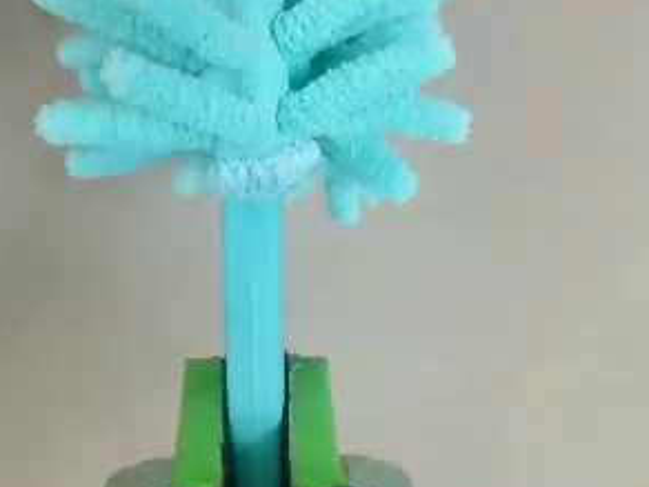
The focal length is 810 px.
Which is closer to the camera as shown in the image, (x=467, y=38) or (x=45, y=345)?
(x=45, y=345)

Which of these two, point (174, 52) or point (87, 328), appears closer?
point (174, 52)

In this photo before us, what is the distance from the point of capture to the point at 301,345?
292mm

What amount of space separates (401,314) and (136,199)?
0.110 metres

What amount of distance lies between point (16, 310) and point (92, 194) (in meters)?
0.046

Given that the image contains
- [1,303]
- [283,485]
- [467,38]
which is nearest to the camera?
[283,485]

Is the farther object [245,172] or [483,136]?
[483,136]

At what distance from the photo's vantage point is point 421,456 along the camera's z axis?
0.325m

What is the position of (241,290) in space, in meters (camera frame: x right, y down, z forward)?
(-0.013, 0.008, 0.130)

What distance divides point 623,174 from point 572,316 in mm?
64

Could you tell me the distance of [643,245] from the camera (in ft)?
1.132

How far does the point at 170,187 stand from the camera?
26.0 centimetres

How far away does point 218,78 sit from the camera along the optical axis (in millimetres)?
114

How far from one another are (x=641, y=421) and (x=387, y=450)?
0.466 ft

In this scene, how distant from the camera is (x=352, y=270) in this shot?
0.292m

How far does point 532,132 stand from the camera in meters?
0.309

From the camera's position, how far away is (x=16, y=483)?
0.264 m

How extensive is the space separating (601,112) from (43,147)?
8.61 inches

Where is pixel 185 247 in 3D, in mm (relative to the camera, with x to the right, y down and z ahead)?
(-46, 2, 267)

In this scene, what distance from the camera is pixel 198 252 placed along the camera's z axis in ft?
0.883

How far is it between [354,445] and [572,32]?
184 mm

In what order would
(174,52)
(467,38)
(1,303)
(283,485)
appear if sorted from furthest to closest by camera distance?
(467,38)
(1,303)
(283,485)
(174,52)

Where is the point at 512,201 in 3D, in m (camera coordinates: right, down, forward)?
(0.074, -0.016, 0.312)
